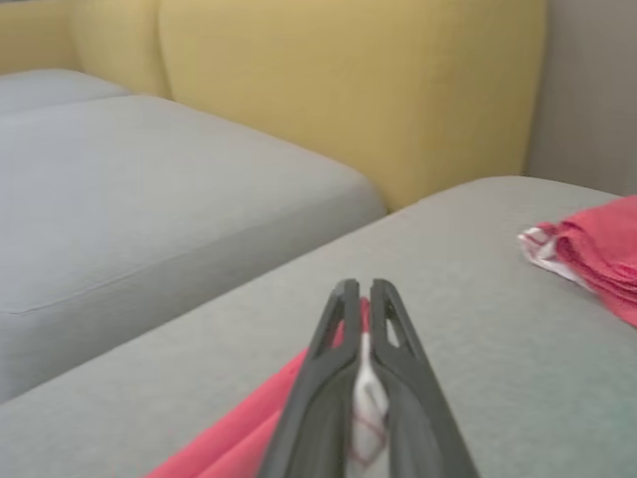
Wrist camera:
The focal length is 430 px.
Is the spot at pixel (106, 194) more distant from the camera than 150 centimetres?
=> no
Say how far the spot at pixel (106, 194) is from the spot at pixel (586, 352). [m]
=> ~0.617 metres
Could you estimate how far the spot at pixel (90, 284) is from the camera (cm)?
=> I'd estimate 48.4 centimetres.
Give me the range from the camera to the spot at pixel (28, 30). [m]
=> Maybe 2.217 metres.
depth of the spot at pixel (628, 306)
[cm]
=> Somewhere near 28.1 centimetres.
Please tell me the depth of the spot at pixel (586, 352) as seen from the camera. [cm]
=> 25.8 centimetres or so.
